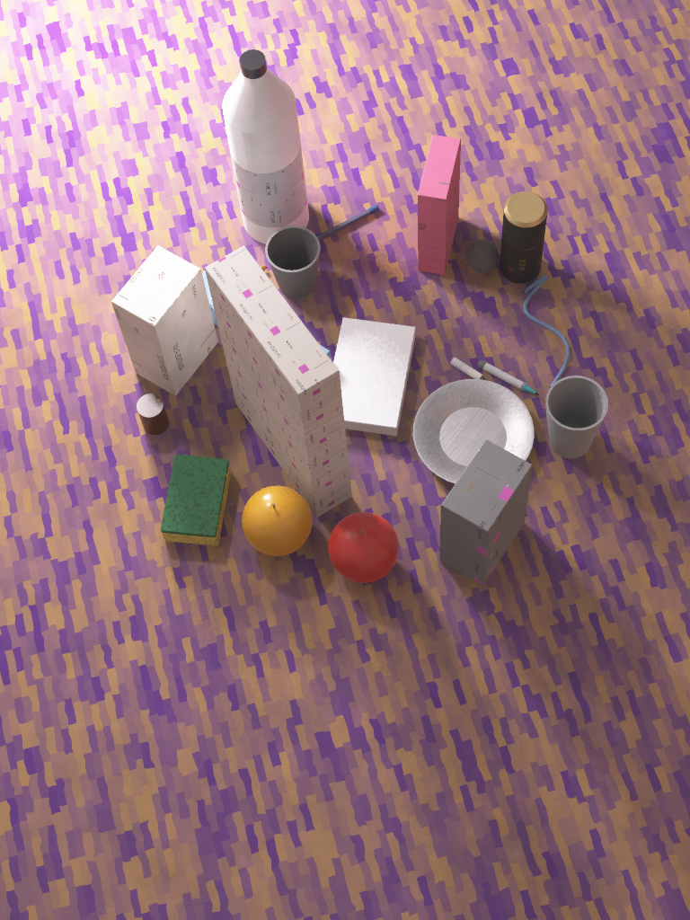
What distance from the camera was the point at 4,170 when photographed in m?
2.112

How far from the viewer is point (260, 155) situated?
6.125 feet

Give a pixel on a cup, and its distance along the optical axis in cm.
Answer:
[576,411], 187.8 cm

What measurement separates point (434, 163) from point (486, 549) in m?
0.490

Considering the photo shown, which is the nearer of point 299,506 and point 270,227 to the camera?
point 299,506

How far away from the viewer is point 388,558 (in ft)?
5.818

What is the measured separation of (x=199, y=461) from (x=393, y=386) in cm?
25.6

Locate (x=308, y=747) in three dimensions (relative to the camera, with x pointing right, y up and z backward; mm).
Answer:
(-41, -322, -1737)

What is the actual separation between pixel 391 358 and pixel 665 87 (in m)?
0.573

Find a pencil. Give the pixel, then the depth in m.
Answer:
(349,222), 2.037 m

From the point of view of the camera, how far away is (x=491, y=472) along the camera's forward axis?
170.2 centimetres

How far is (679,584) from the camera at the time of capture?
180.2 cm

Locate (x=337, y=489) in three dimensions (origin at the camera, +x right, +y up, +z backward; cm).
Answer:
(-0.9, -3.4, -182.9)

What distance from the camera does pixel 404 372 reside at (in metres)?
1.918

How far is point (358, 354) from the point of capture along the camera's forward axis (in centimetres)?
193.3

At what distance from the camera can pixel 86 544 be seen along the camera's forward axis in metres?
1.860

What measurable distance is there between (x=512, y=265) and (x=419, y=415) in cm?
23.3

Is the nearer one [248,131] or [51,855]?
[51,855]

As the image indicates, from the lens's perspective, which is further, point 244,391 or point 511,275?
point 511,275
